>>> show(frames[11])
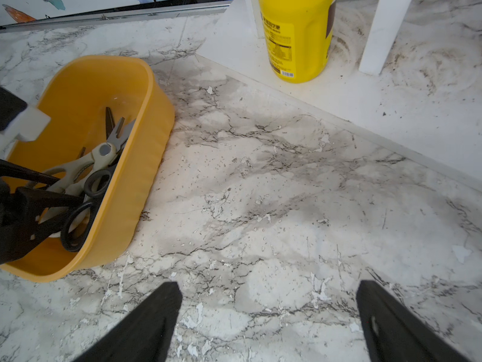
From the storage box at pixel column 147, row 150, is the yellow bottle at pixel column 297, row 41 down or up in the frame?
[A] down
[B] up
[B] up
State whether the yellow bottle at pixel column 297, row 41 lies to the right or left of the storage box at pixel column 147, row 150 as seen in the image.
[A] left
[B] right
[B] right
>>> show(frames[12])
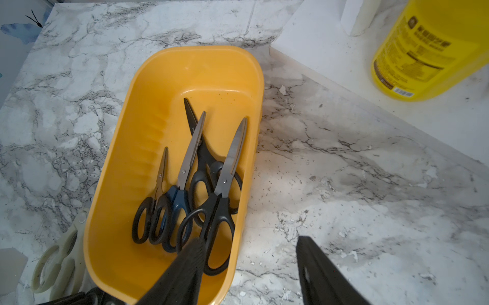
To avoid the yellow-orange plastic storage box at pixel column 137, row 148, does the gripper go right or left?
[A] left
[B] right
[B] right
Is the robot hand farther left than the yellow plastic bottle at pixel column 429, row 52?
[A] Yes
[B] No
[A] Yes
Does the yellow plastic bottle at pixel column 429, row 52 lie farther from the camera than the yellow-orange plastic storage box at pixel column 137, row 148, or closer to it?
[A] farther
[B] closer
[B] closer
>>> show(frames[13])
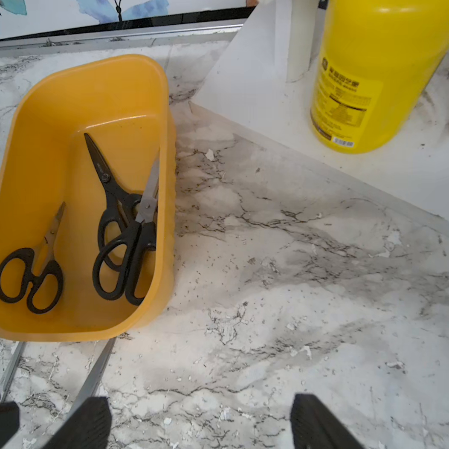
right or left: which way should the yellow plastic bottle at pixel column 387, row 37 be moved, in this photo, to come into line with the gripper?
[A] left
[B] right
[A] left
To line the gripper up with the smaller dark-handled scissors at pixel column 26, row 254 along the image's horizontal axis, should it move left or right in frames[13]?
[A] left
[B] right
[A] left
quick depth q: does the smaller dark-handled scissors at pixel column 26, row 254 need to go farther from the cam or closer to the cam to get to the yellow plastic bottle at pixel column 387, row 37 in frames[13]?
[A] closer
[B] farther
[A] closer
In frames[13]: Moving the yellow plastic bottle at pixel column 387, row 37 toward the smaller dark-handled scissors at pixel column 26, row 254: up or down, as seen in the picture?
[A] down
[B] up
[A] down
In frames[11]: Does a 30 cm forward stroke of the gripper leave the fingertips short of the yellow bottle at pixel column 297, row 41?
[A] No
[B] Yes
[A] No
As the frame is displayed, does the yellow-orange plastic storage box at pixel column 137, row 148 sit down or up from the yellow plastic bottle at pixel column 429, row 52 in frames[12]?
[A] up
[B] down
[B] down
